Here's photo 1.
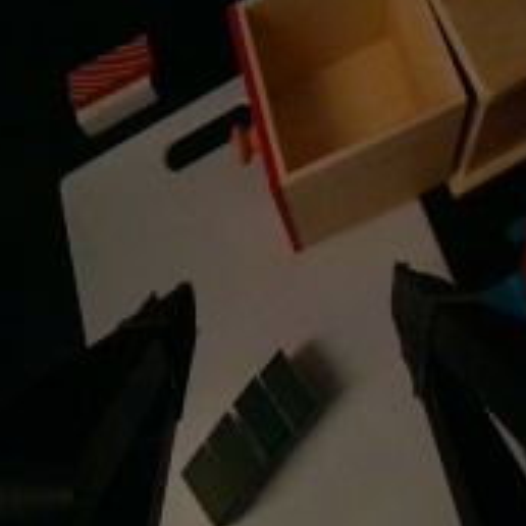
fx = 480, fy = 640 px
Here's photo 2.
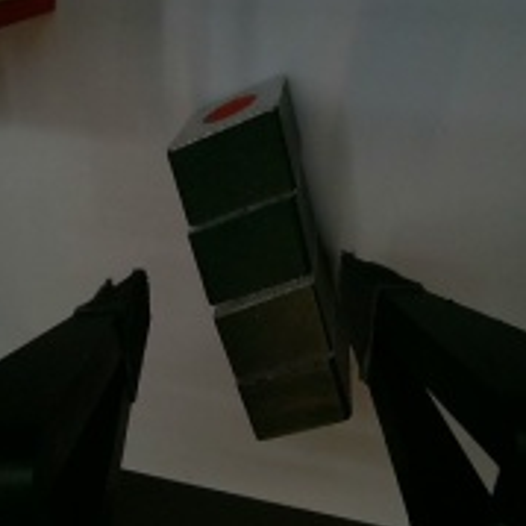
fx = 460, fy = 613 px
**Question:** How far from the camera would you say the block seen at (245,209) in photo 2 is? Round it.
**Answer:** 14 centimetres

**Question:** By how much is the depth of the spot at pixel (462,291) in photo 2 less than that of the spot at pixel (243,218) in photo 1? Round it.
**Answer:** 20 centimetres

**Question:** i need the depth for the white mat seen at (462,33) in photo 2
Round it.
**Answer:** 14 centimetres

